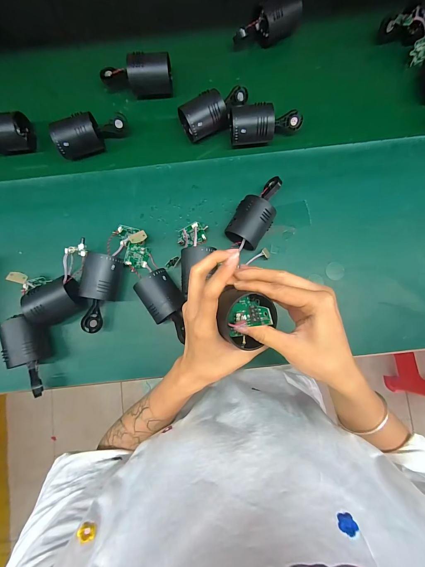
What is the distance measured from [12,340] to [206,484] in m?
0.322

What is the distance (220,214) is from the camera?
436 millimetres

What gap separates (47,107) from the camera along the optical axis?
872mm

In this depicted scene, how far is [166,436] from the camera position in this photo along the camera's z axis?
0.279m

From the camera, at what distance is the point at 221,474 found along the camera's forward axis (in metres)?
0.228

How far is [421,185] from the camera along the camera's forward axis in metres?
0.436

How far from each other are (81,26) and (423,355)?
1796mm

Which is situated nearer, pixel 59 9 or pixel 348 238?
pixel 348 238

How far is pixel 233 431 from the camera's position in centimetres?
27.3

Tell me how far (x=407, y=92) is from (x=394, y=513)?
1.948 ft

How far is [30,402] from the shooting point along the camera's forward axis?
3.689 feet

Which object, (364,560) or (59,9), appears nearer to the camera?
(364,560)

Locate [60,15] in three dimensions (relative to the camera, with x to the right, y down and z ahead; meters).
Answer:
(-0.431, -0.761, 0.752)

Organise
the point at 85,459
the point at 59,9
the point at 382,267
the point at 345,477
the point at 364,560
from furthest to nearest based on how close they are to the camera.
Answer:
the point at 59,9 → the point at 382,267 → the point at 85,459 → the point at 345,477 → the point at 364,560

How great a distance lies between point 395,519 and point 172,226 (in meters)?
0.414

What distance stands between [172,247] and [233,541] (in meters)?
0.357

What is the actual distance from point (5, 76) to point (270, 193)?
91.6 centimetres

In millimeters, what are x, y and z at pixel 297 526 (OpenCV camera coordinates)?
(60, 172, 188)

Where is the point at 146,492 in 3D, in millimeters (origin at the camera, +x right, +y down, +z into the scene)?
(-55, 173, 220)

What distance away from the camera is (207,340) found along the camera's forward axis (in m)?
0.247

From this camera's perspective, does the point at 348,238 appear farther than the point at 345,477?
Yes

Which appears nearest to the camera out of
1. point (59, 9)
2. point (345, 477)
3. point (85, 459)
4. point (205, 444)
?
point (345, 477)

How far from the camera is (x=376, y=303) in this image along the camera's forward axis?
42.1 centimetres
